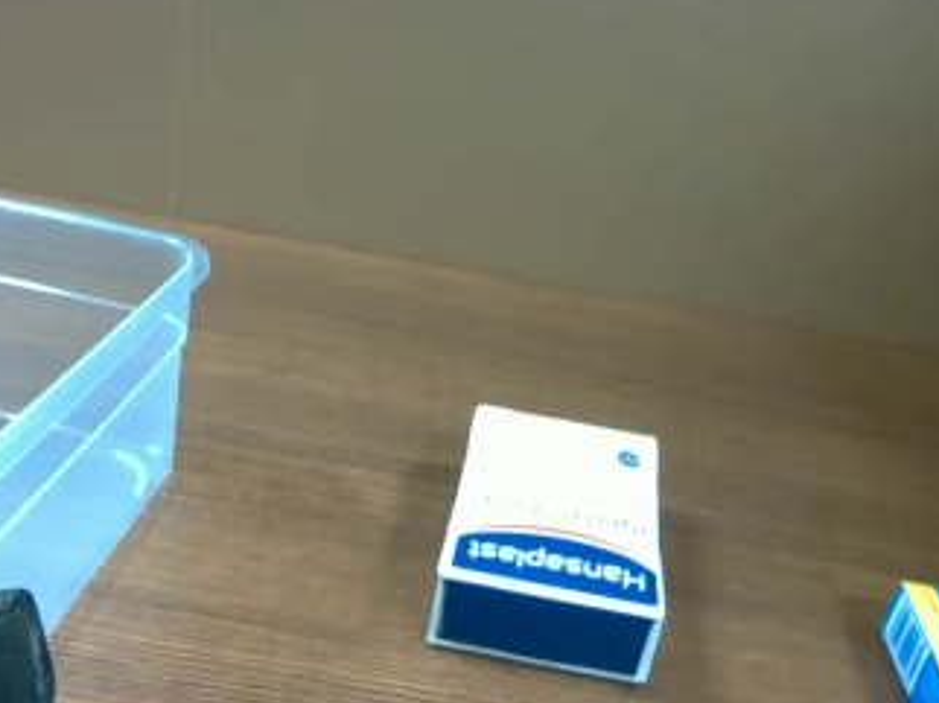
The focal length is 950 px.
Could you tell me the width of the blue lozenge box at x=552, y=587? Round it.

8 cm

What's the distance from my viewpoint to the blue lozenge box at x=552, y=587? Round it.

32 cm

